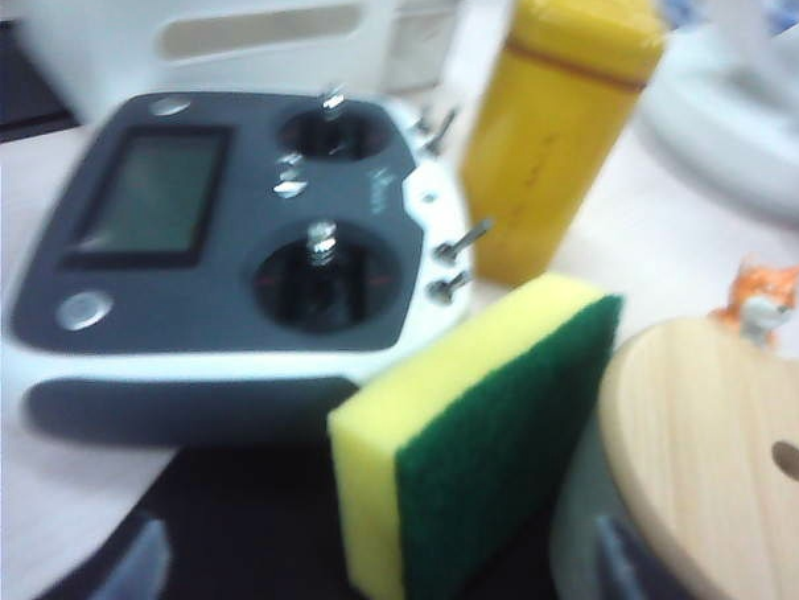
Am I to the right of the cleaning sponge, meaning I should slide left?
No.
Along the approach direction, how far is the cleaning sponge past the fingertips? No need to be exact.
Roughly 5 centimeters.
